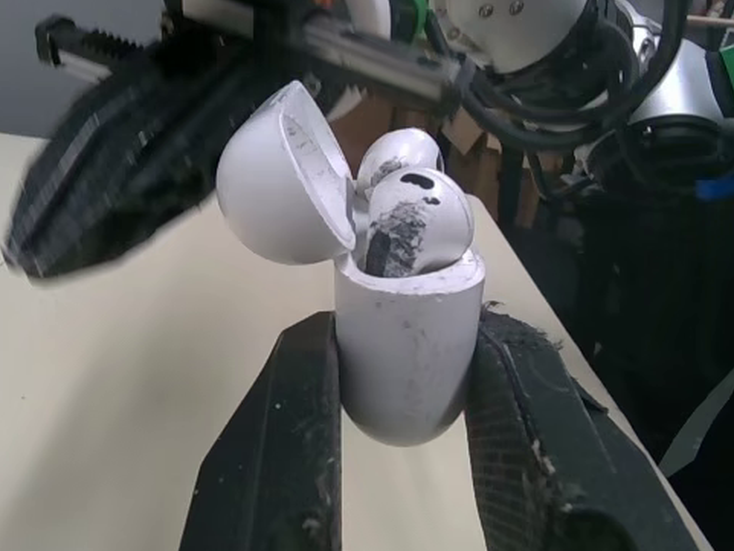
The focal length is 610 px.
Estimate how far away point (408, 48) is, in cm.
13.4
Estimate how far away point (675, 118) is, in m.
0.26
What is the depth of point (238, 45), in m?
0.14
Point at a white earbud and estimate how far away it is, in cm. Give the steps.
Location: (420, 217)
Edges: (370, 222), (472, 222)
Size in pixels = 472 - 370 = 102 px
Physical size: about 1.3 cm
Depth = focal length * physical size / size in pixels = 610 * 1.3 / 102 = 7.8 cm
